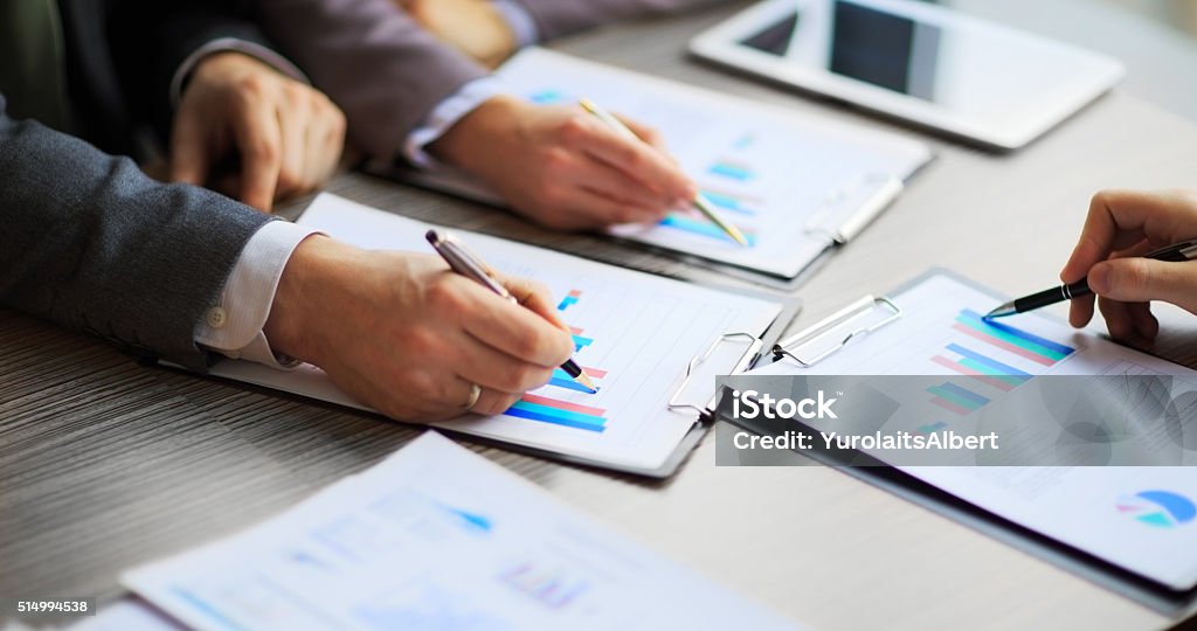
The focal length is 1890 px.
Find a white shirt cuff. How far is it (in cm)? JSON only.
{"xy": [251, 297], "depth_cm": 85.3}
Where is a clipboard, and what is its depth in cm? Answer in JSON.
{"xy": [602, 342], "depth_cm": 88.1}
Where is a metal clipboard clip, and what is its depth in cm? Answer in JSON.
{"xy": [838, 331], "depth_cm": 88.7}
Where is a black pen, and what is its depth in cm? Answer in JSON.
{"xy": [490, 283], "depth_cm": 82.6}
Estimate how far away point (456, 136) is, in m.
1.05
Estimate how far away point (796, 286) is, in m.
0.94
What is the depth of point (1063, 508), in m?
0.78
